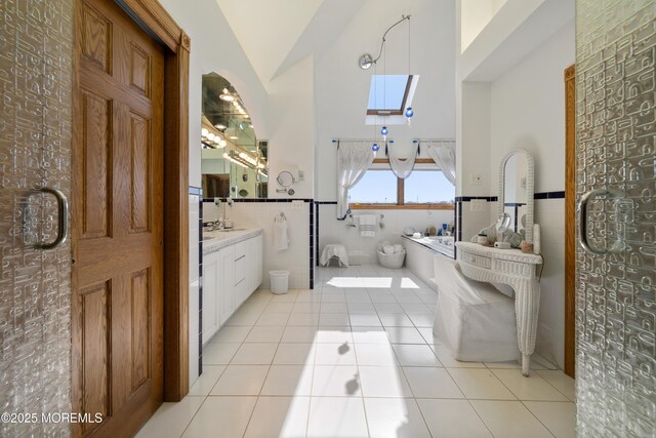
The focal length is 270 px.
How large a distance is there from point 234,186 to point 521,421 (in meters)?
3.59

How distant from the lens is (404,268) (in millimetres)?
4898

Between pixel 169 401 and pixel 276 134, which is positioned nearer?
pixel 169 401

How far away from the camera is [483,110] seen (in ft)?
8.38

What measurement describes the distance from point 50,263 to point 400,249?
15.3 ft

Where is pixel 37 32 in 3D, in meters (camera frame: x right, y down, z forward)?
(-0.80, -0.51, 0.74)

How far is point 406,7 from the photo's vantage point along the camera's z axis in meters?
3.52

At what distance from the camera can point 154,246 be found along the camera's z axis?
4.54 ft

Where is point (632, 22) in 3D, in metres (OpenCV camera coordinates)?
(0.81, -0.52, 0.71)

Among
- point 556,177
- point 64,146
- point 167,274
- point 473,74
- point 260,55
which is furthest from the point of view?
point 260,55

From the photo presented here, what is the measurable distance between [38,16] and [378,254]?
4936 mm

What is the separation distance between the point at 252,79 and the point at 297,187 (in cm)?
135

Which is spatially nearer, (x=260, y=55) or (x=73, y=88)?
(x=73, y=88)

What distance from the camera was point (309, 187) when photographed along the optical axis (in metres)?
3.58

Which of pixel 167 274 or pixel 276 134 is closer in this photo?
pixel 167 274

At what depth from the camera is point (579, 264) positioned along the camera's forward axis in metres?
0.89

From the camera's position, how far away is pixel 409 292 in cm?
344

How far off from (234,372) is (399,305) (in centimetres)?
188

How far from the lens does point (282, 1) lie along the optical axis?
8.77 feet

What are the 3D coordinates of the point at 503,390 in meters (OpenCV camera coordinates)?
(1.04, 1.01, 1.59)

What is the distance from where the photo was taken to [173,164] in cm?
144

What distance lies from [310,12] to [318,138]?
248 centimetres

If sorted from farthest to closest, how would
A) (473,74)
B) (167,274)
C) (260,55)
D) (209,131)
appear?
(209,131) > (260,55) > (473,74) > (167,274)
